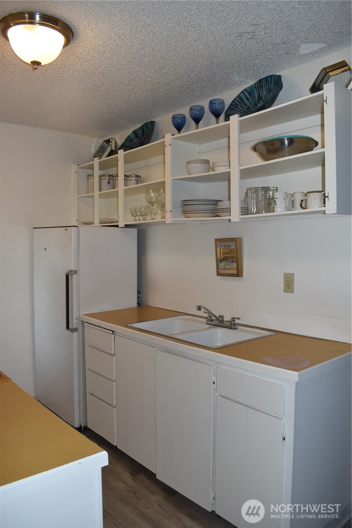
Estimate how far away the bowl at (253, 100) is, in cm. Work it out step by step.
Edges: (226, 109), (282, 87)
True size ≈ 35.3 cm
Apparent size = √((282 - 226)² + (109 - 87)²) = 60 px
Focal length ≈ 400 px
Depth = focal length × true size / apparent size = 400 × 35.3 / 60 = 235.3 cm
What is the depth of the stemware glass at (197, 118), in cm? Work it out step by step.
Edges: (196, 104), (196, 129)
True size ≈ 16.3 cm
Apparent size = 129 - 104 = 25 px
Depth = focal length × true size / apparent size = 400 × 16.3 / 25 = 260.8 cm
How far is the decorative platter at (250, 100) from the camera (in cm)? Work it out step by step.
Edges: (225, 110), (282, 87)
True size ≈ 36.0 cm
Apparent size = √((282 - 225)² + (110 - 87)²) = 61 px
Depth = focal length × true size / apparent size = 400 × 36.0 / 61 = 236.1 cm
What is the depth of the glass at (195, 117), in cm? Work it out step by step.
Edges: (196, 104), (196, 129)
True size ≈ 16.3 cm
Apparent size = 129 - 104 = 25 px
Depth = focal length × true size / apparent size = 400 × 16.3 / 25 = 260.8 cm
